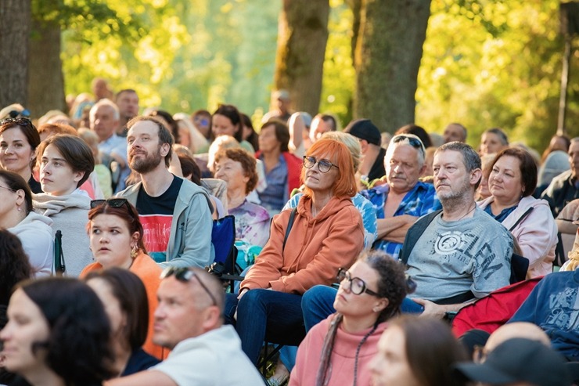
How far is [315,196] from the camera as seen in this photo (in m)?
12.1

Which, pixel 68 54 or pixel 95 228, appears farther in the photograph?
pixel 68 54

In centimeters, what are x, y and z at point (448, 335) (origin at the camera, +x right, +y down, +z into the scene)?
(64, 57, 681)

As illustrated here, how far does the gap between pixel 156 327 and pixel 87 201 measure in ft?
15.7

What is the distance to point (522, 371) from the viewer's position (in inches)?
247

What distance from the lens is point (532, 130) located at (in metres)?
48.7

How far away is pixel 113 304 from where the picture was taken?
8011 mm

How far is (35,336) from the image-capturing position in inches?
278

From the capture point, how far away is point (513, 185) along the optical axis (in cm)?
1310

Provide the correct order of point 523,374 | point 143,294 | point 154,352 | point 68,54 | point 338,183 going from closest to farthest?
point 523,374
point 143,294
point 154,352
point 338,183
point 68,54

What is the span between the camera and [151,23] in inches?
2000

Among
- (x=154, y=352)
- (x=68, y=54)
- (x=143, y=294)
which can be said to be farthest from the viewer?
(x=68, y=54)

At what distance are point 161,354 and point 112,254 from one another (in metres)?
0.86

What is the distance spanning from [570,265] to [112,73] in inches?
1457

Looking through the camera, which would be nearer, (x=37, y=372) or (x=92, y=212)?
(x=37, y=372)

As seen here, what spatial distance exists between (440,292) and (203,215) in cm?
197

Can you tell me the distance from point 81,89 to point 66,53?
1.64m

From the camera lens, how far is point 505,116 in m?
53.5

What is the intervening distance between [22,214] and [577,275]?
12.8ft

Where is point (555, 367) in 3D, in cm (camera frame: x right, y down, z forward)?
(100, 66, 638)

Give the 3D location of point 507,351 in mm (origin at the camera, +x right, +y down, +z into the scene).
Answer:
(822, 599, 6386)

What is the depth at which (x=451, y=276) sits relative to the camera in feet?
37.1

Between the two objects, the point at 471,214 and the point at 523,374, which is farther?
the point at 471,214
